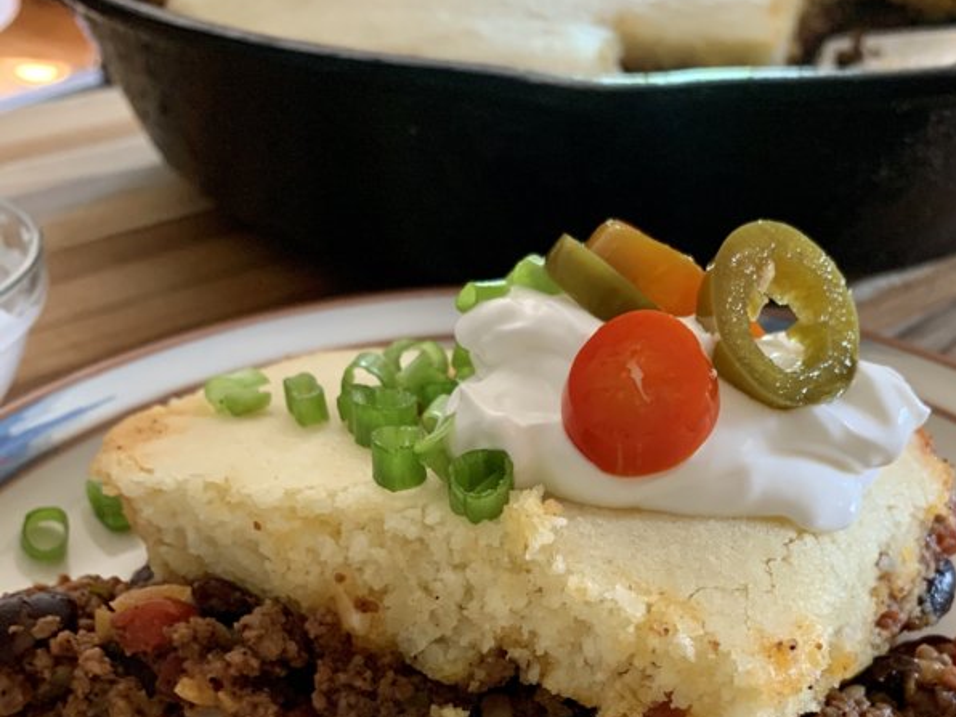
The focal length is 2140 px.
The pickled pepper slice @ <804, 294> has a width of 2 cm.
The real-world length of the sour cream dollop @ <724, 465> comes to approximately 6 cm.
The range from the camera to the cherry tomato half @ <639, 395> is 30 cm.
